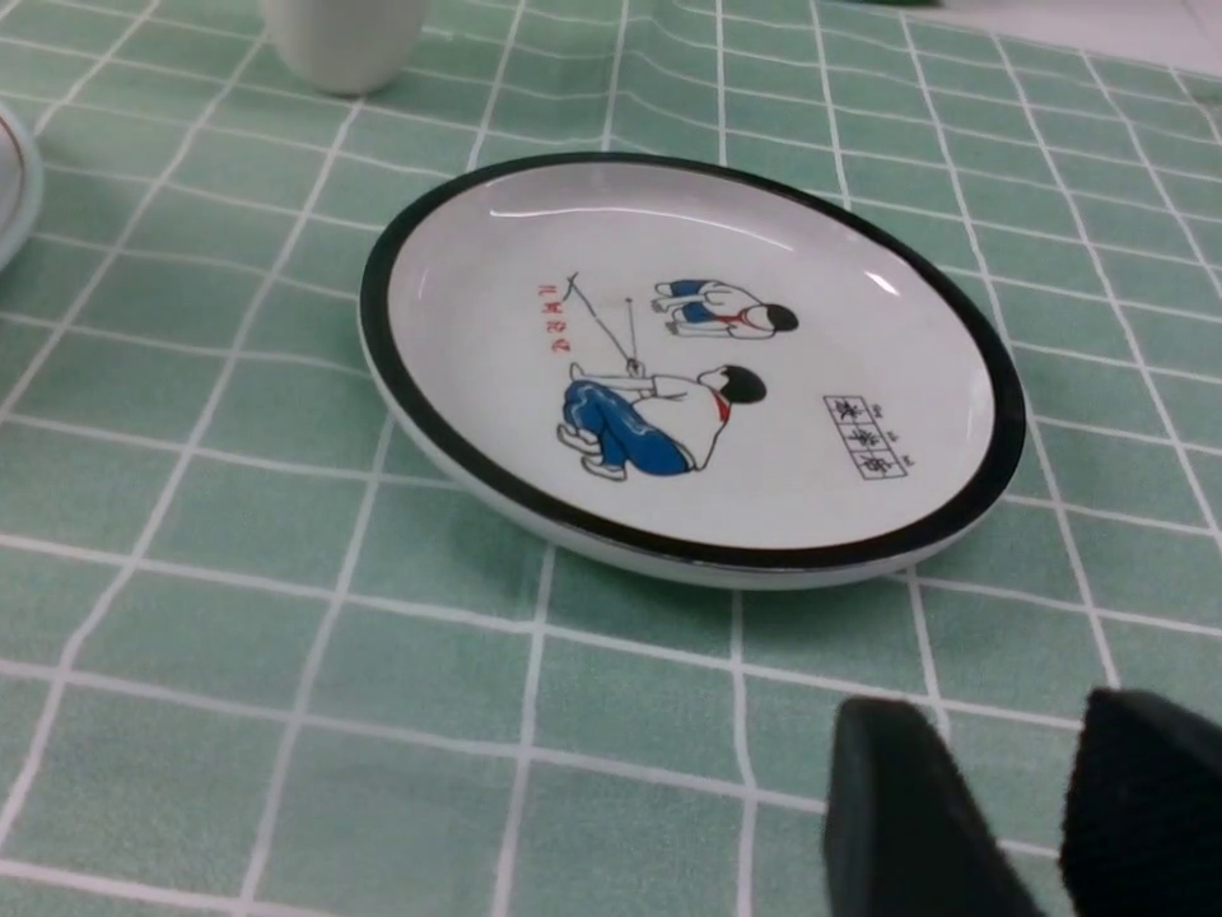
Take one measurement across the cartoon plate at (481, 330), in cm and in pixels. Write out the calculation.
Physical size ≈ 18.8 cm
Opposite edges: (360, 289), (1020, 454)
Size in the image = √((1020 − 360)² + (454 − 289)²) = 680 px
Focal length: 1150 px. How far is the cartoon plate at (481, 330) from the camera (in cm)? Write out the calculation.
Depth = focal length × physical size / size in the image = 1150 × 18.8 / 680 = 31.8 cm
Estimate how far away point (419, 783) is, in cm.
23.7
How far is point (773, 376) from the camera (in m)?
0.35
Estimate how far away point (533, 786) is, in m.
0.24
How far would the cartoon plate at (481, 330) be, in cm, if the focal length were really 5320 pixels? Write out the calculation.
Depth = focal length × physical size / size in the image = 5320 × 18.8 / 680 = 147.1 cm
